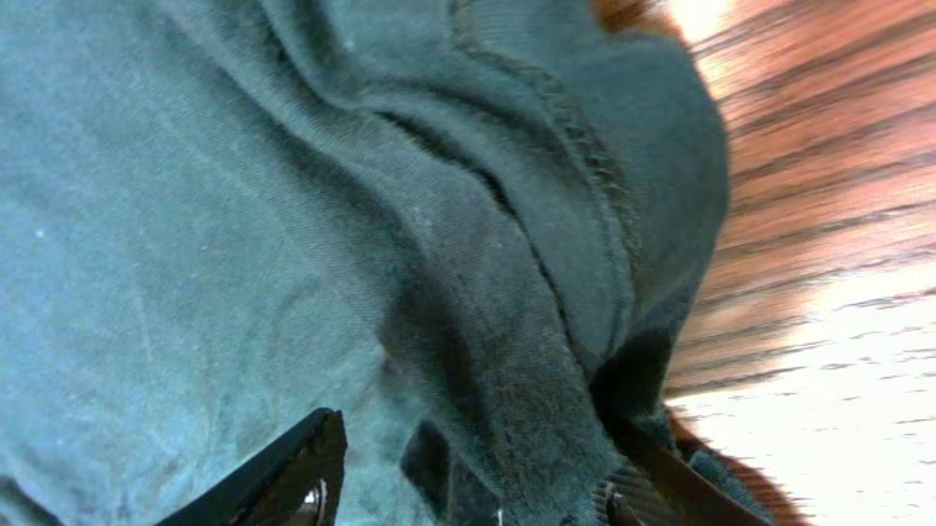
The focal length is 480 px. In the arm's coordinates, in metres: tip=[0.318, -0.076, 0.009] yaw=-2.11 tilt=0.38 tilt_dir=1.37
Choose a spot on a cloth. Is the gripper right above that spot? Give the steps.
Cloth: pixel (361, 205)
Spot straight below the gripper: (487, 382)
Error right in the image ≈ -0.026 m
Error up in the image ≈ 0.041 m
Image right, in the arm's axes = (cos(yaw), sin(yaw)) = (cos(-2.11), sin(-2.11)) = (-0.513, -0.858)
Image up, in the arm's axes = (-sin(yaw), cos(yaw)) = (0.858, -0.513)
Move = error right * image right + error up * image up = -0.026 * (-0.513, -0.858) + 0.041 * (0.858, -0.513) = (0.049, 0.001) m
New position = tip + move = (0.318, -0.076) + (0.049, 0.001) = (0.367, -0.075) m
Distance to move = sqrt(0.049^2 + 0.001^2) = 0.049 m
Lined up (within 0.02 m)? 0.049 >= 0.02, so no
